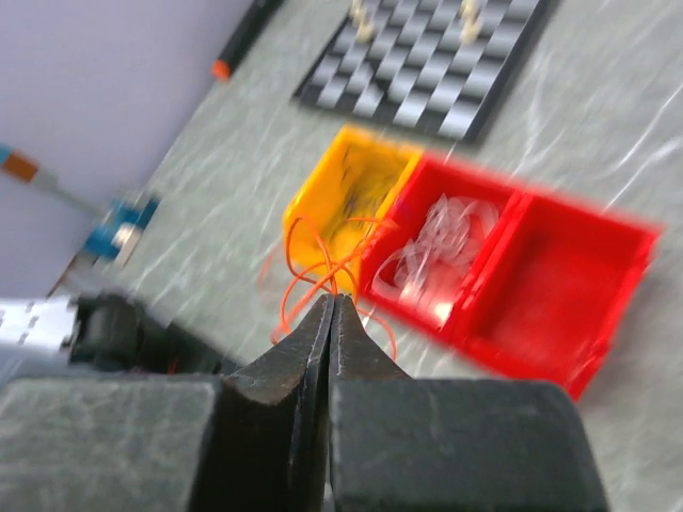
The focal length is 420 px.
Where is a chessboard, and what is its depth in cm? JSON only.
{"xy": [416, 79], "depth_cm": 60.2}
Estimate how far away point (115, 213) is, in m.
0.70
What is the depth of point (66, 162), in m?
0.67
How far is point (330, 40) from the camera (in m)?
0.70
